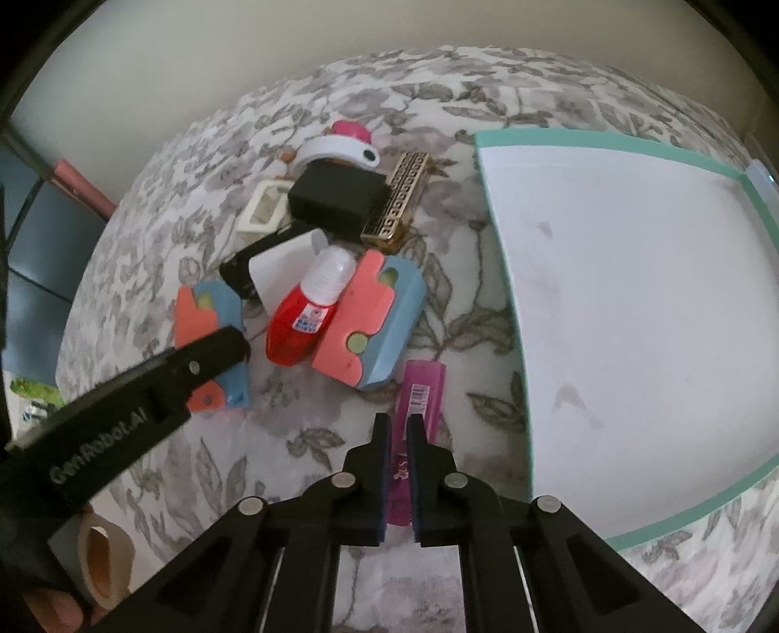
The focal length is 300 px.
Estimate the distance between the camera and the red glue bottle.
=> about 13.7cm
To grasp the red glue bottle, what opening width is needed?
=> about 2.4cm
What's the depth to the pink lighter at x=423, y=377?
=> about 13.9cm
